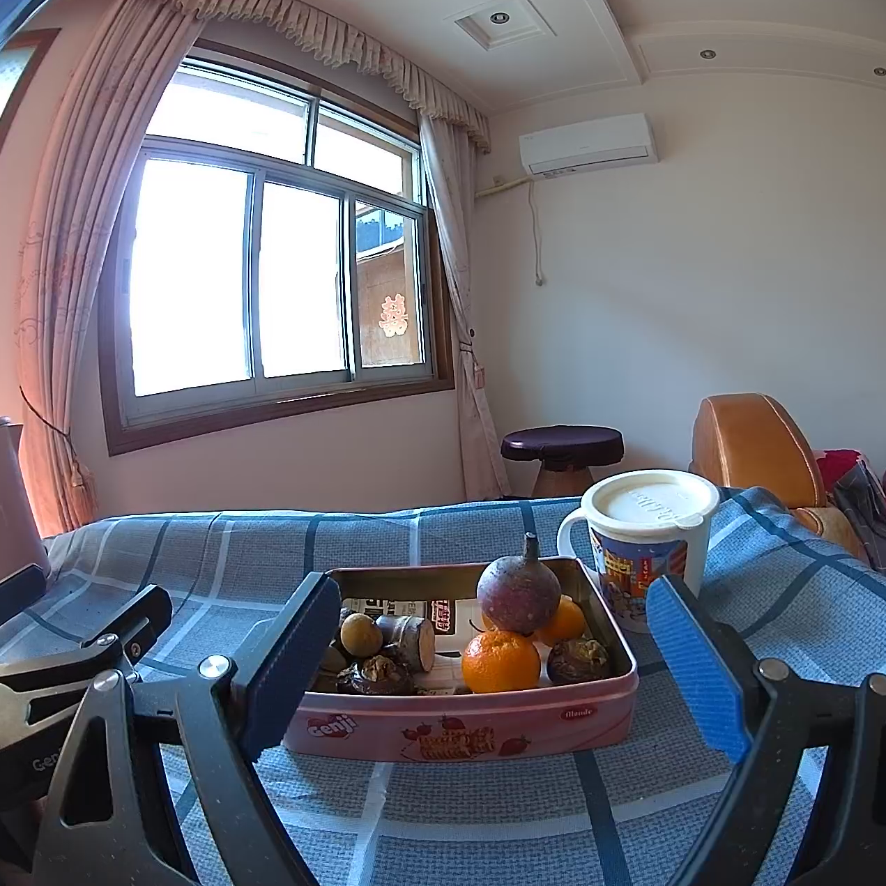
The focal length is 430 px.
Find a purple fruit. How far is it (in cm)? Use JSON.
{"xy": [519, 591], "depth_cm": 24.3}
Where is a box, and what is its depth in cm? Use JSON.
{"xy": [562, 717], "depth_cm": 17.8}
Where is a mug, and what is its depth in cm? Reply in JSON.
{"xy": [651, 535], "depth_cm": 24.5}
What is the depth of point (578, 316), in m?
2.342
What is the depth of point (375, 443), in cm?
191.6
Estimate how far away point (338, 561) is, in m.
0.370
